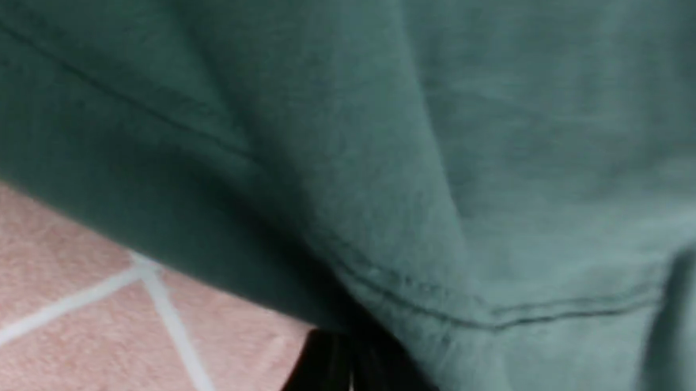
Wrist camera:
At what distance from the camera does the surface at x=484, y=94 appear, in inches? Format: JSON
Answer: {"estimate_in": 5.0}
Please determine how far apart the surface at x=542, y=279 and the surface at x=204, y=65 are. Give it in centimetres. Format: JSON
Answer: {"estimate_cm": 8.1}
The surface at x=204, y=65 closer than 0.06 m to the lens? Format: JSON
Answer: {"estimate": false}
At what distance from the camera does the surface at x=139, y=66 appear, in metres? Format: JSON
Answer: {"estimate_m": 0.111}
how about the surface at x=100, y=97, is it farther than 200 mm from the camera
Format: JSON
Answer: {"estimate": false}
